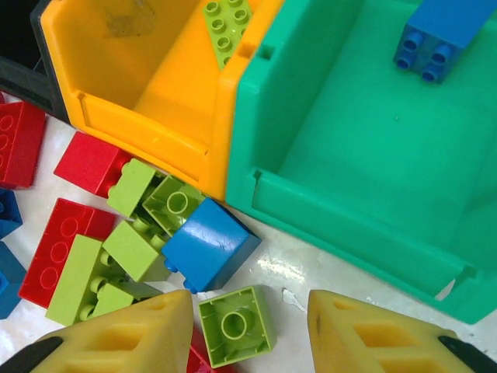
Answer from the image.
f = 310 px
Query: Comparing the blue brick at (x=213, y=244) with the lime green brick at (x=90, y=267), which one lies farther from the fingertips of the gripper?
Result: The lime green brick
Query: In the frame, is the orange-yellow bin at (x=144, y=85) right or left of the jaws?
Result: Left
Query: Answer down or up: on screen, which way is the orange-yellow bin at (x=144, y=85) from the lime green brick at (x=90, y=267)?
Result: Up
